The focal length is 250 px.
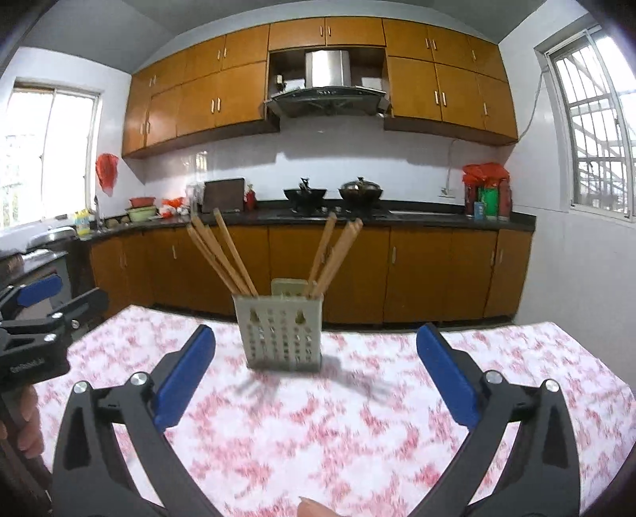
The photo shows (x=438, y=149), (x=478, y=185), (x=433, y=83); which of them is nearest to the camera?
(x=433, y=83)

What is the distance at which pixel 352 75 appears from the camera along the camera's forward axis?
165.5 centimetres

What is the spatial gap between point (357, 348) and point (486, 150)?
222.2 centimetres

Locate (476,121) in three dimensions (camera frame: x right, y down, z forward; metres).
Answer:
(1.193, -1.024, 1.306)

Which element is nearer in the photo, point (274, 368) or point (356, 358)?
point (274, 368)

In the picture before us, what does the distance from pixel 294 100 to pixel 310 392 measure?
1678 mm

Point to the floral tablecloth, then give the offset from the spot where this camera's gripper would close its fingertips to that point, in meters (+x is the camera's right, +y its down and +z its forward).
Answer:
(318, 430), offset (0.002, 0.182, 0.129)

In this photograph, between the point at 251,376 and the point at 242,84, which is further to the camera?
the point at 242,84

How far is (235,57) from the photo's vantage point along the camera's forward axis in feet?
4.51

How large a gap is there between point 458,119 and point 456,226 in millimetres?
821

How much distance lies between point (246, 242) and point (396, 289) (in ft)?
3.34

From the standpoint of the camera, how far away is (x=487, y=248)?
134.5cm

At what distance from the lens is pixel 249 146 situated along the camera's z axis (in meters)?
1.93

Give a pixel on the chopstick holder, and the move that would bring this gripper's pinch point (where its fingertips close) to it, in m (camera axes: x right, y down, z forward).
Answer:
(280,334), offset (-0.054, 0.077, 0.225)

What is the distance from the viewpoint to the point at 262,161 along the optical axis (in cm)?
194.4

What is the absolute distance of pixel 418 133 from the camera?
67.81 inches

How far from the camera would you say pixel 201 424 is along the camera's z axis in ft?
0.81

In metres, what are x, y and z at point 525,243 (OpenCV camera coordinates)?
(1.516, -0.114, 1.284)

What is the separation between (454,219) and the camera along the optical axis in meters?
1.45
